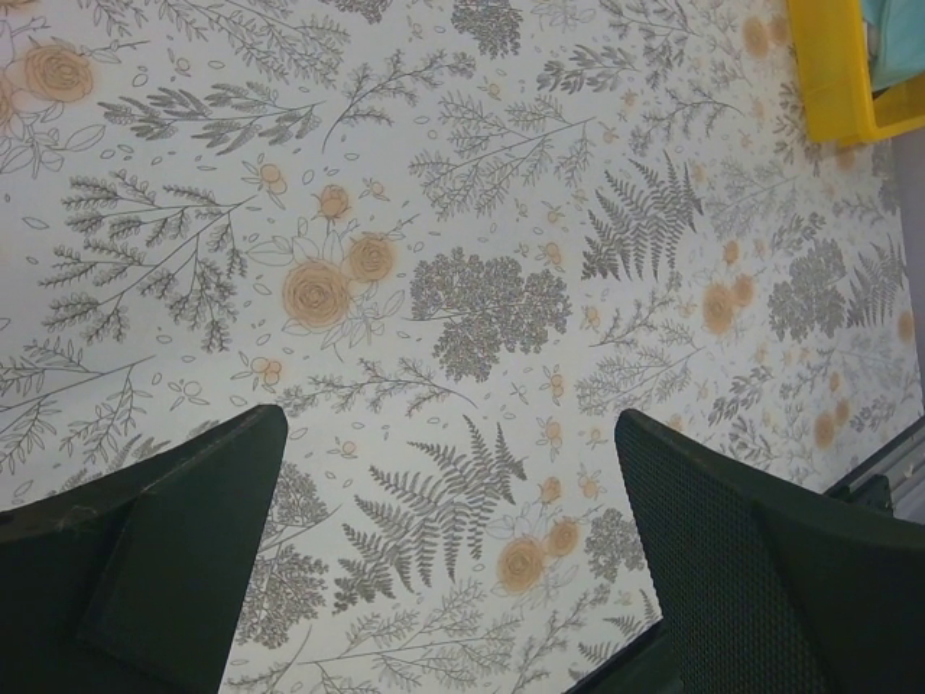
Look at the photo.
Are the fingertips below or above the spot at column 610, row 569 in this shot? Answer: above
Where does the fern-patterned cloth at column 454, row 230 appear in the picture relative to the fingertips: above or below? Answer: above
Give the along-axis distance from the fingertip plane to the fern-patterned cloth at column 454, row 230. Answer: 0.219 meters
